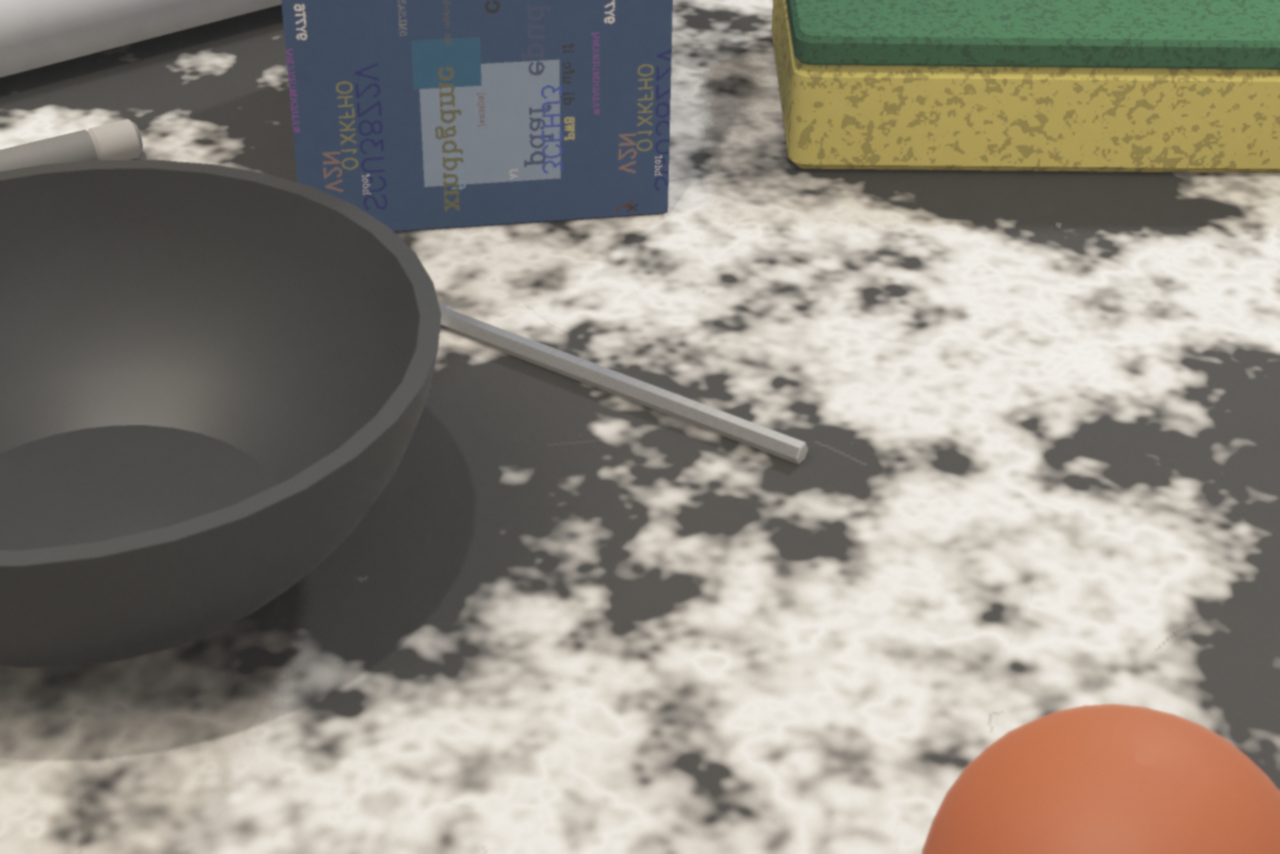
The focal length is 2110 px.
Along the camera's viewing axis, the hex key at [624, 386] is 34.6 centimetres out.
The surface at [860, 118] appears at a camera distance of 40.6 centimetres.
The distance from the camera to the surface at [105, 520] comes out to 31.2 centimetres.
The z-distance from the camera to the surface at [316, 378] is 32.4 centimetres.
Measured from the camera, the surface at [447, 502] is 32.3 centimetres away.
